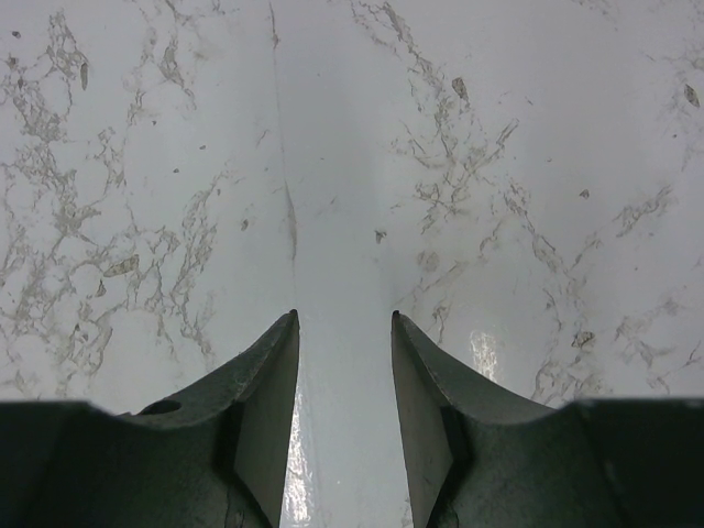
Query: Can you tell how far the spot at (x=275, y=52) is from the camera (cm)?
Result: roughly 27.4cm
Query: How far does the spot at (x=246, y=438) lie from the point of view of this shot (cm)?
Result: roughly 7.4cm
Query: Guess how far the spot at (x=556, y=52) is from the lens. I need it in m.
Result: roughly 0.252m
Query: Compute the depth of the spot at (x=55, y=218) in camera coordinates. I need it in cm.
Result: roughly 28.5cm
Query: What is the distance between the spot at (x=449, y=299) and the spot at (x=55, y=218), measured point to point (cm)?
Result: roughly 26.2cm
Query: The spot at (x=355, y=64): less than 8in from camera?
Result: no
